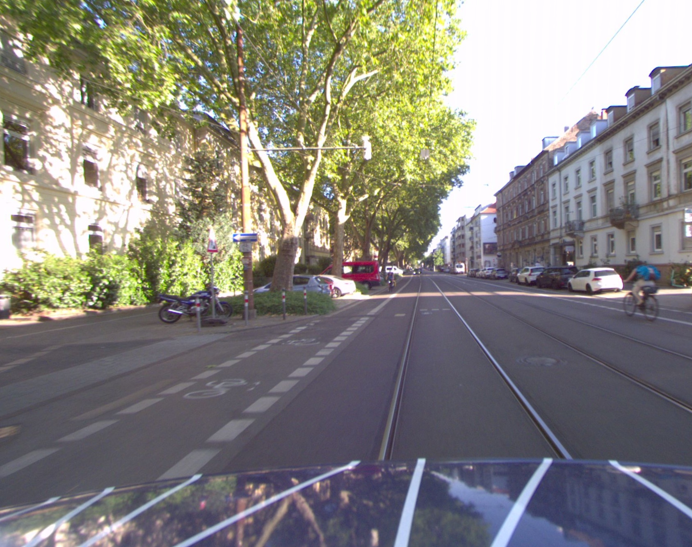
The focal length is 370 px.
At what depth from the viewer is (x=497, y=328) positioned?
936 centimetres

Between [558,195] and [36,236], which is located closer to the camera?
[36,236]

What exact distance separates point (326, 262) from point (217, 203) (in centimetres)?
2932

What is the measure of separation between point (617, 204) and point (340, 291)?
888 inches

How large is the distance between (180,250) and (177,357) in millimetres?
15767

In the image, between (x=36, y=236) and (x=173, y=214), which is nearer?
(x=36, y=236)

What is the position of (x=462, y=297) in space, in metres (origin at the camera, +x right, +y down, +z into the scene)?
(6.47, 1.31, 19.35)

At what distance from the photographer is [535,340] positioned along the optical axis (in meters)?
7.48

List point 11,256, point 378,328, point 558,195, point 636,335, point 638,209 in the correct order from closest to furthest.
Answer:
1. point 636,335
2. point 378,328
3. point 11,256
4. point 638,209
5. point 558,195

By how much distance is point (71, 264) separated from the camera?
59.2 feet

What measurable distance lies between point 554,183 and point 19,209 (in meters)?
42.2

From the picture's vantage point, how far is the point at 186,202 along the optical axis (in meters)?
24.2

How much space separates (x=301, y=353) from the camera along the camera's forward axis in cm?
813

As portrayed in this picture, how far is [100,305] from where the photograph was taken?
681 inches

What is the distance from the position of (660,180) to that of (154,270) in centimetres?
2991

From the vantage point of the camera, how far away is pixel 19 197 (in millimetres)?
18183

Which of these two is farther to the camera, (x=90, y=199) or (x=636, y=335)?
(x=90, y=199)

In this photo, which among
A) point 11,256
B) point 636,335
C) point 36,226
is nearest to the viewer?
point 636,335

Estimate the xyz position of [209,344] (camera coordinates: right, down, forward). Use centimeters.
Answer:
(-320, 177, 1021)

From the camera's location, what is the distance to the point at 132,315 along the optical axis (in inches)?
699

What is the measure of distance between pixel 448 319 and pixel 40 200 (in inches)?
717

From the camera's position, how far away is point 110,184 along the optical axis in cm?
2289

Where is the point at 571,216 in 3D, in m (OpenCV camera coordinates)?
(23.18, -5.78, 34.21)
